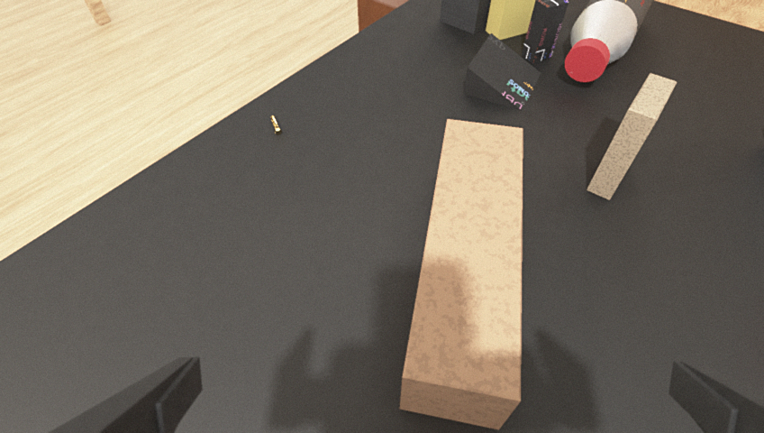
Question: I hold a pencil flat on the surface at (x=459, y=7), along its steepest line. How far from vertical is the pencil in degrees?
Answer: 0°

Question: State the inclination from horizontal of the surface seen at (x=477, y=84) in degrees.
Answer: 90°

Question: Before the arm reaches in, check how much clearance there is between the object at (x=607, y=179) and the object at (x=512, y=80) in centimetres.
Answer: 7.2 cm

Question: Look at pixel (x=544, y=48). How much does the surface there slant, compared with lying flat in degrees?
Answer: 90°

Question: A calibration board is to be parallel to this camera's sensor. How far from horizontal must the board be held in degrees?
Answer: 39°

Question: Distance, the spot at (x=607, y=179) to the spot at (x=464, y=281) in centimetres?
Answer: 14.1 cm

